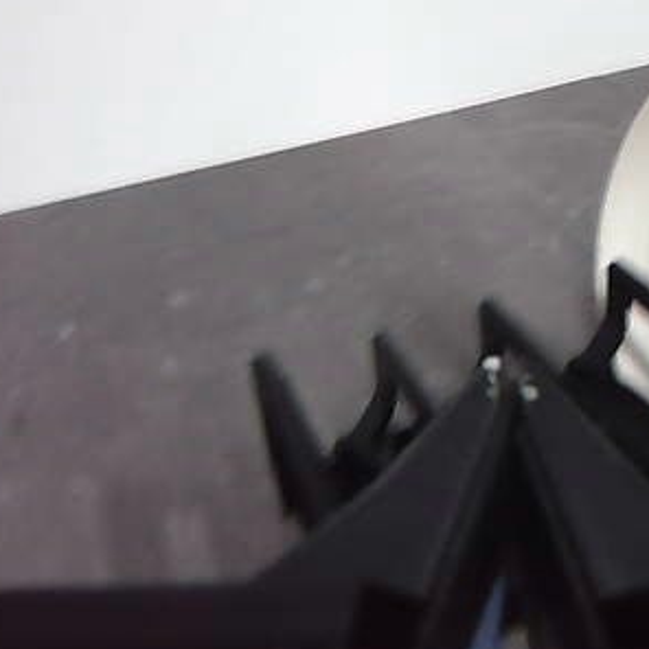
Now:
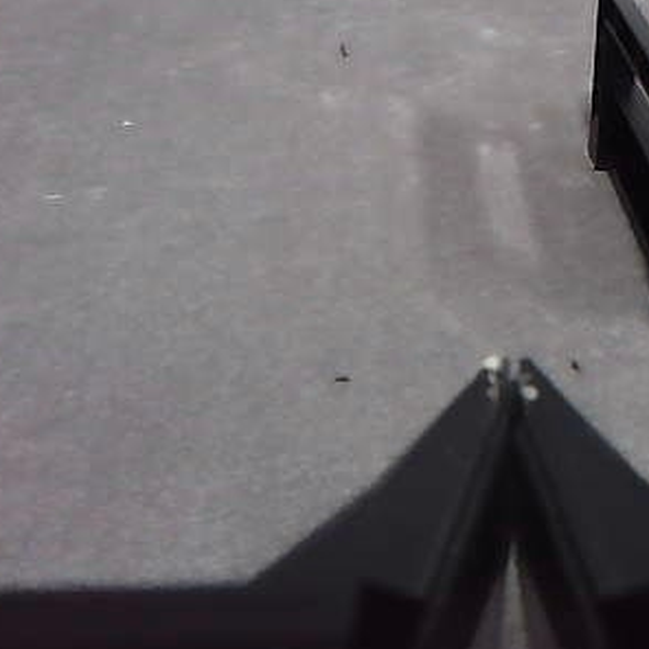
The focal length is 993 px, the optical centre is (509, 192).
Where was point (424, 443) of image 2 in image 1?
on the gripper
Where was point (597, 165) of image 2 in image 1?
[285, 512]
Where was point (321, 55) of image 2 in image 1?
out of view
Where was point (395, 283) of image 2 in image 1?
out of view
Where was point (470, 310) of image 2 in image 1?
out of view
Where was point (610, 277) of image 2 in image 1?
out of view
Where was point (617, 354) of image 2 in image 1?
out of view
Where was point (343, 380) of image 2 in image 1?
out of view
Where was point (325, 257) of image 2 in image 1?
out of view
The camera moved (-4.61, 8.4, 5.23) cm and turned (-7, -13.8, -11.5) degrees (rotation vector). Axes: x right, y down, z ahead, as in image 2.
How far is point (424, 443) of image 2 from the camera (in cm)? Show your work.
In image 1: it moves with the camera, so can't triangulate
Depth ~ 10.5 cm
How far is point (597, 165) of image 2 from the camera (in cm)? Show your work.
In image 1: (285, 512)
Lens distortion: small
With the camera's turn undone = (285, 512) rotated by (7, 13.8, 11.5) degrees = (486, 351)
Disparity in y = 351 - 165 = 186 px
Pixels from centre = 351 - 192 = 159 px
Depth = (focal length * move down - pixels from centre * move ahead) / disparity = (993 * 8.4 - 159 * 5.23) / 186 = (8341.2 - 831.57) / 186 = 7509.63 / 186 = 40.4 cm
